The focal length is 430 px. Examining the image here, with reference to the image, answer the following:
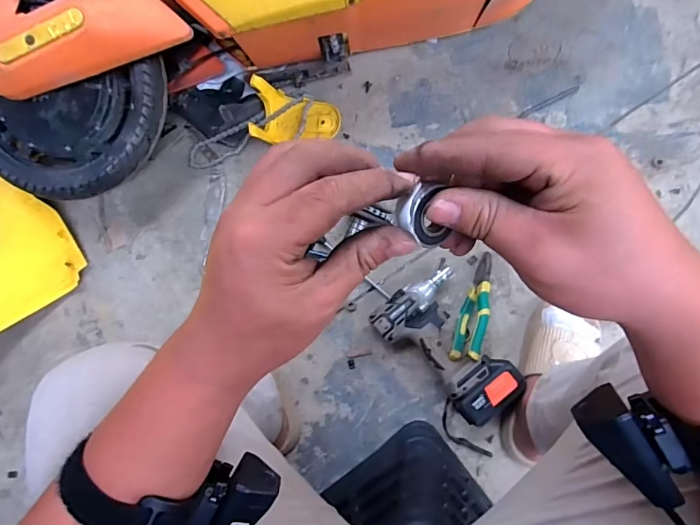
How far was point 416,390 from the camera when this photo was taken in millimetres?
777

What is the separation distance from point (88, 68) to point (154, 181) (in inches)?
10.46

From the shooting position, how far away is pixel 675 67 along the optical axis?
2.564ft

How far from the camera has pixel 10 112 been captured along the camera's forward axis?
2.468ft

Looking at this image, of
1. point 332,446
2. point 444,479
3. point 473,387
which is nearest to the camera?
point 444,479

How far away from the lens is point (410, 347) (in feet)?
2.586

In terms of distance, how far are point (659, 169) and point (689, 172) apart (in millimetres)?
46

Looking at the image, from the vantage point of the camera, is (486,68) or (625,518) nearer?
(625,518)

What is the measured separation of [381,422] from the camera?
0.778 meters

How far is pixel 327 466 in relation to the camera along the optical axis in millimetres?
777

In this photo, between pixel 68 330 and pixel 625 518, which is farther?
pixel 68 330

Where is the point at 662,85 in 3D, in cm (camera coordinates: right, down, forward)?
(55.8, -31.7, 78.2)

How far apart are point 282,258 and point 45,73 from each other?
680mm

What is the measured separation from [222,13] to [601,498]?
2.426 feet

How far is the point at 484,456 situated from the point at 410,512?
11.06 inches

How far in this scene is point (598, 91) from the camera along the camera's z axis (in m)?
0.792

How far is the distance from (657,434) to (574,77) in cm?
73.8

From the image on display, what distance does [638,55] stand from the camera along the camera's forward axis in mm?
795

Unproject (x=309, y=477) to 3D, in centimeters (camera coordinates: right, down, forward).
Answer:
(-7.2, 38.7, 77.7)

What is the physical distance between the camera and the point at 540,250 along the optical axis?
7.78 inches

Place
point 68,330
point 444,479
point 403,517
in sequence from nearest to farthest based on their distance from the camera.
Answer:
point 403,517
point 444,479
point 68,330

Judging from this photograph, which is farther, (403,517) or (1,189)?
(1,189)

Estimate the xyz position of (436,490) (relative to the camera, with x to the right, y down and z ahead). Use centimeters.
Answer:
(10.9, 28.8, 54.8)
